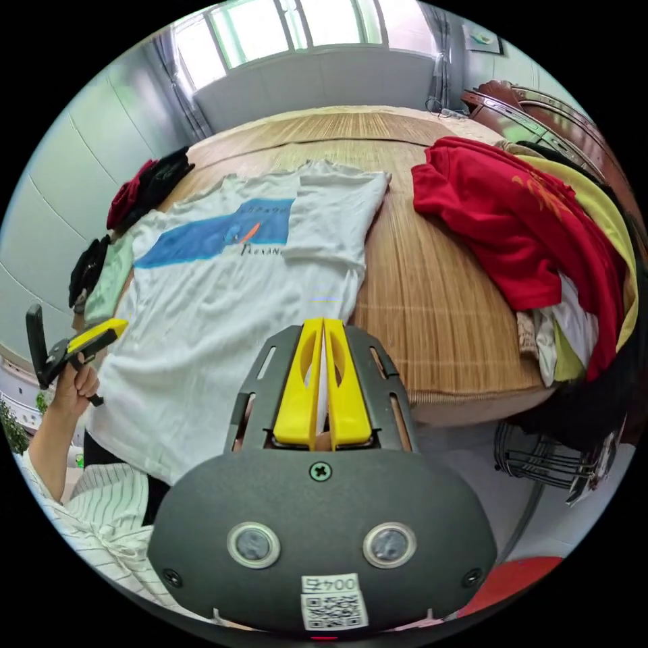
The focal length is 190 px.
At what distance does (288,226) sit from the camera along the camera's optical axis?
343 mm

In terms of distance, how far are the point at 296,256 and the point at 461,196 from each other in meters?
0.39

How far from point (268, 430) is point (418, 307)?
277 millimetres

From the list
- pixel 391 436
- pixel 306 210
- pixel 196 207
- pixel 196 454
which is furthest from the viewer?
pixel 196 207

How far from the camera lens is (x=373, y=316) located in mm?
273

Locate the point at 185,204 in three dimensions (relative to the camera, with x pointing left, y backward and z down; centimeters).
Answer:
(46.8, -47.5, -42.8)

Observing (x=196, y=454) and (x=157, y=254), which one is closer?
(x=196, y=454)

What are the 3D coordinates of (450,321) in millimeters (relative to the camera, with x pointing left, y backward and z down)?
(-201, -251, -10)

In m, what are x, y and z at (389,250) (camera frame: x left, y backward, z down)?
(-0.126, -0.313, -0.139)

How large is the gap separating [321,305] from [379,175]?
1.241 ft

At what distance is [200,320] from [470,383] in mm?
448

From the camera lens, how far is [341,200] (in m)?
0.36

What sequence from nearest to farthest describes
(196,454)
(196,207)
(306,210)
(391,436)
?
1. (391,436)
2. (196,454)
3. (306,210)
4. (196,207)

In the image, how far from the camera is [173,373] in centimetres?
27.8

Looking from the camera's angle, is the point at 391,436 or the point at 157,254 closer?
the point at 391,436

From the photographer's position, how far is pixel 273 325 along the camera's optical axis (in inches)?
10.68

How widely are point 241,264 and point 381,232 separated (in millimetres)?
279

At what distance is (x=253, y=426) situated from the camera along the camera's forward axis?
0.200 feet

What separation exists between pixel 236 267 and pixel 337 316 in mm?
225

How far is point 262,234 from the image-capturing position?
359mm

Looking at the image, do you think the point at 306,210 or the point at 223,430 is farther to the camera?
the point at 306,210

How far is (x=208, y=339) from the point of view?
0.28 meters

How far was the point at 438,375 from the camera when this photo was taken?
0.746 ft
